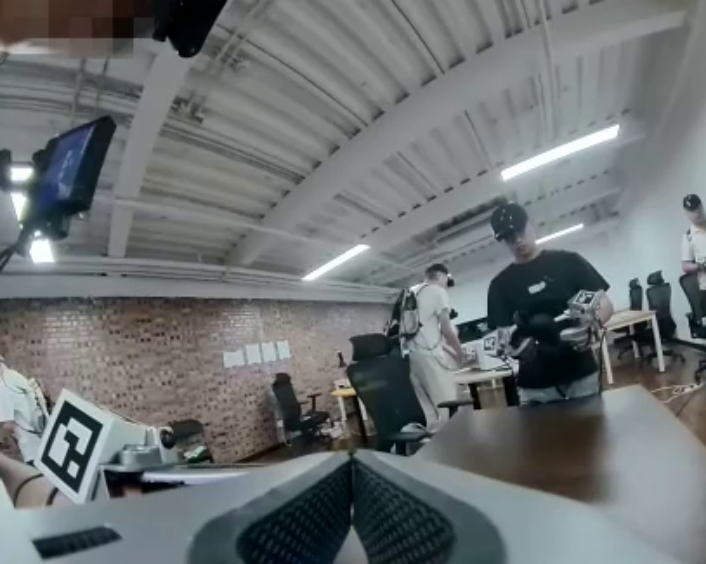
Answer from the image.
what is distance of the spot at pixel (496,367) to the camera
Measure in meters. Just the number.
1.933
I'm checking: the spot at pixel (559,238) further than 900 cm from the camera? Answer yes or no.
No
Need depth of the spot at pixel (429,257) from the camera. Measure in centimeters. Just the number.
487.4
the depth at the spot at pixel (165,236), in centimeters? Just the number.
287.4
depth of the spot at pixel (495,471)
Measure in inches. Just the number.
19.8
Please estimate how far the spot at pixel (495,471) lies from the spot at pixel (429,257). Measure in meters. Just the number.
4.596
